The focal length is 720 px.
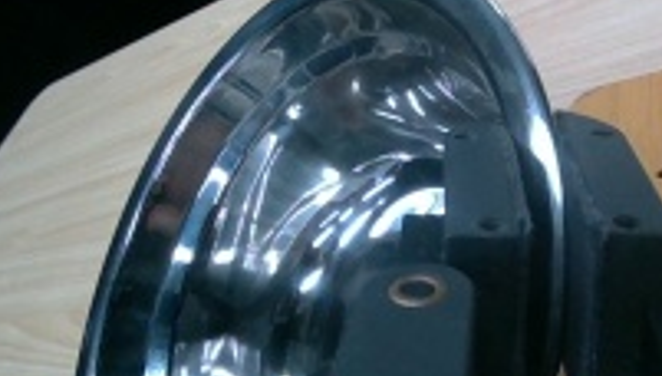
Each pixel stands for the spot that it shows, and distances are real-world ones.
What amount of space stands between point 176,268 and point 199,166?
2.8cm

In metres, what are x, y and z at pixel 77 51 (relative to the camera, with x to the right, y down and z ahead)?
(-0.448, -0.251, 1.384)

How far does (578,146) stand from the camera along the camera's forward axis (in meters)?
0.094

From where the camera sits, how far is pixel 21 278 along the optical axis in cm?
49.3

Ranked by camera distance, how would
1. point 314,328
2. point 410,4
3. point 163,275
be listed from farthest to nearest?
point 163,275 → point 314,328 → point 410,4

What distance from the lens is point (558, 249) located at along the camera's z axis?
0.086m

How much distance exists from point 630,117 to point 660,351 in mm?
167

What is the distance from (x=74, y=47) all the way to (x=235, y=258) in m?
1.280

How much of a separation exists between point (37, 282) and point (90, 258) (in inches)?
2.03

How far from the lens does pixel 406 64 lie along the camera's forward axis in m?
0.171

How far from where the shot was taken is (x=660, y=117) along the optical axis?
21.3 cm

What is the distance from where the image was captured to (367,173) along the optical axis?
0.185m

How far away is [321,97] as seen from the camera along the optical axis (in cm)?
19.1

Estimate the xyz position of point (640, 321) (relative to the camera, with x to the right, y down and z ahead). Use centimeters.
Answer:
(3.4, 1.5, 7.5)

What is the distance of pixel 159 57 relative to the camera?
0.583 m

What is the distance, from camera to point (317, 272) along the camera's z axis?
189 mm

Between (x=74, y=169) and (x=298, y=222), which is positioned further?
(x=74, y=169)

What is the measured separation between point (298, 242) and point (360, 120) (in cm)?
3.6

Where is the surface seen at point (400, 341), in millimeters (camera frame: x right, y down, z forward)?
(6, 14, 65)

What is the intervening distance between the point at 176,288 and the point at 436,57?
97 millimetres

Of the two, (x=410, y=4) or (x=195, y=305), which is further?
(x=195, y=305)

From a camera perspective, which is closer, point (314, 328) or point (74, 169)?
point (314, 328)

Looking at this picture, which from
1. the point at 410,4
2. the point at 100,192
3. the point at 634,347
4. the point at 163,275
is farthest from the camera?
the point at 100,192
